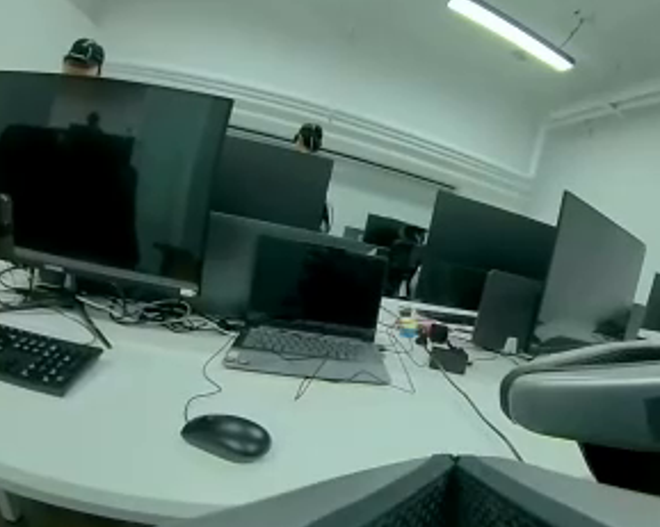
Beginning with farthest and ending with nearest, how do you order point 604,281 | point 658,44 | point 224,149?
1. point 658,44
2. point 224,149
3. point 604,281

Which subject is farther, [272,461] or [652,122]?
[652,122]

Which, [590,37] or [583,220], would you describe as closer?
[583,220]

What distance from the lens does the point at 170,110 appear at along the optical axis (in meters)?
0.610

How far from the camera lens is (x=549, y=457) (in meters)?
0.403

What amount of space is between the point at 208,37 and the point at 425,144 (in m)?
2.360

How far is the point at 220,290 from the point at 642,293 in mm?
2907

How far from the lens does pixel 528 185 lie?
355.3 centimetres

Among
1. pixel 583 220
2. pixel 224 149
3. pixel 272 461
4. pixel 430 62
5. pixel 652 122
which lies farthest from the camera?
pixel 430 62

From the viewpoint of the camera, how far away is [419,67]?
10.727ft

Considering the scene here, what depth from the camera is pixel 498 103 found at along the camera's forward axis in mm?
3377

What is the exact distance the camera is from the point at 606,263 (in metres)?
0.692

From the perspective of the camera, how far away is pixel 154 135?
24.24 inches

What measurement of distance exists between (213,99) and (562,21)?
10.534 feet

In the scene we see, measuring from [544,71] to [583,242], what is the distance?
3.419 metres

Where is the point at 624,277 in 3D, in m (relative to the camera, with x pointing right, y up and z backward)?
(0.848, -0.026, -0.761)

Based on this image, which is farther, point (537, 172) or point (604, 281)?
point (537, 172)

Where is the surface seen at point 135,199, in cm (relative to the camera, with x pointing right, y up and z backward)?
(-35.4, 11.5, -63.2)

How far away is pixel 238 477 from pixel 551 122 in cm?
431.7

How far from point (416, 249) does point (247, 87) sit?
6.999 feet

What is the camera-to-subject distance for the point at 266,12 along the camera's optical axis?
3.088 m

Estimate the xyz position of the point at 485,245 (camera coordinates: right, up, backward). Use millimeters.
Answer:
(499, 67, -1046)

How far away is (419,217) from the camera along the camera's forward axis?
3863 mm
